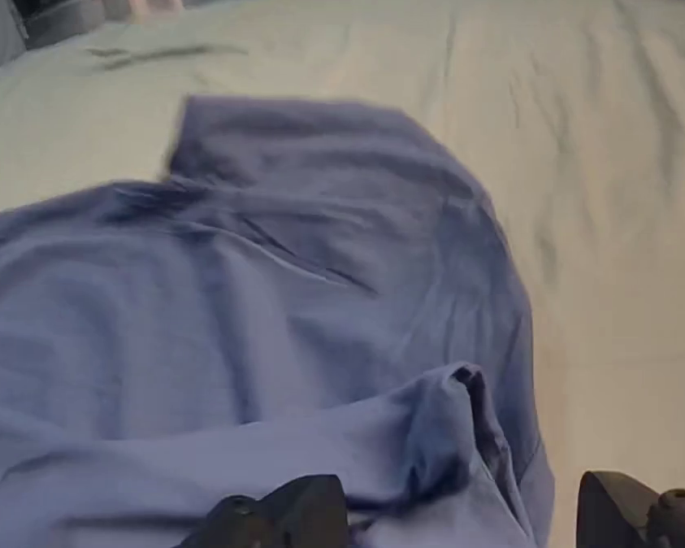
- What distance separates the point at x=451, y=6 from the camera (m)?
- The point at x=451, y=6 sits about 0.586 meters away.
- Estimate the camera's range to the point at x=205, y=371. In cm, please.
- Close to 22.9 centimeters.
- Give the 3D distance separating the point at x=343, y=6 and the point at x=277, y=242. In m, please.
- approx 0.526 meters
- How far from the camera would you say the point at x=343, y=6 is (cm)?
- Maybe 63.5 centimeters.
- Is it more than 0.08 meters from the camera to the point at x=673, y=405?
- Yep
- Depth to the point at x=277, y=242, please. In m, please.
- 0.276 meters, roughly.
